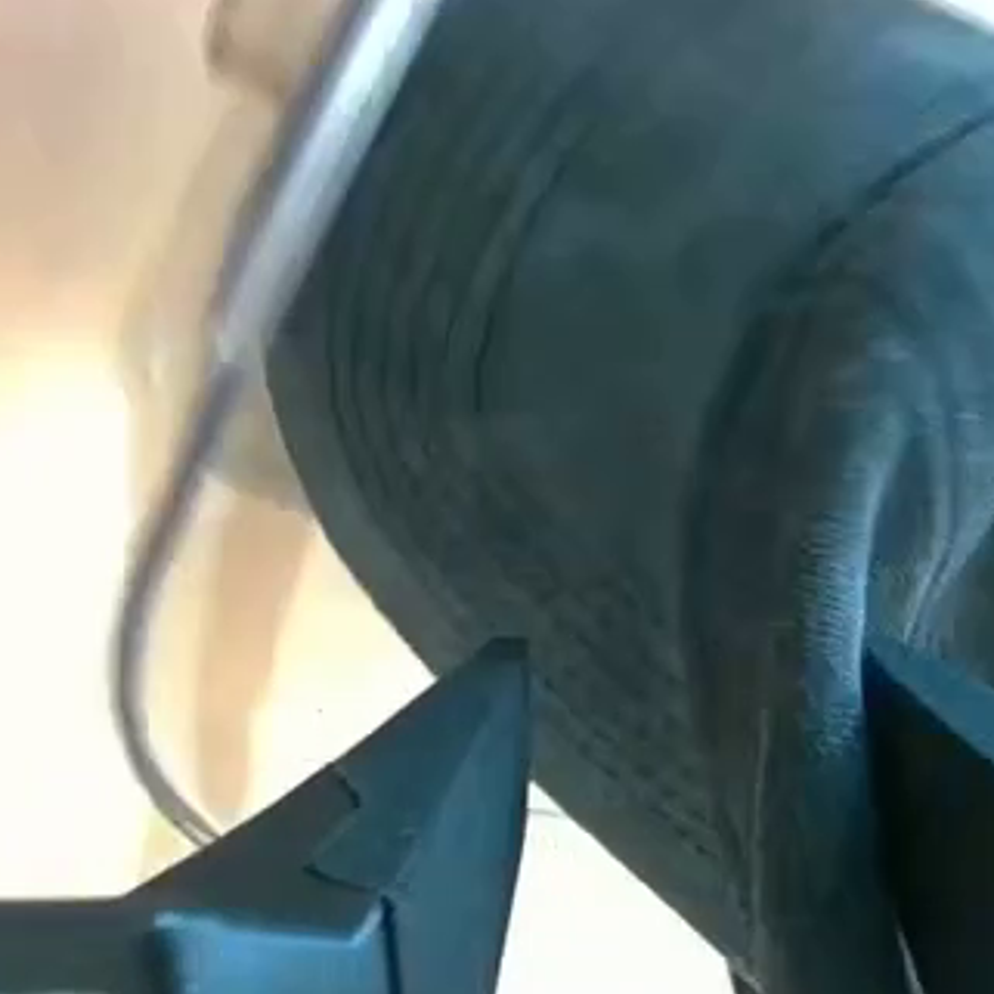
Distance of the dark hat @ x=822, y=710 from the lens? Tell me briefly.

Approximately 3.5 in.

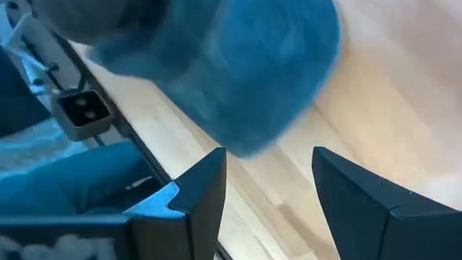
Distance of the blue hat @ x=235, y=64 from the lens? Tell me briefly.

Approximately 6.8 in.

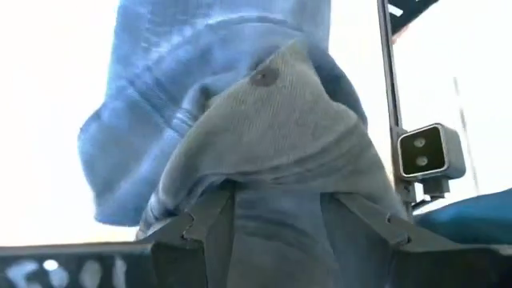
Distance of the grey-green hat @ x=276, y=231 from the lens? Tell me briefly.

Approximately 4.3 in.

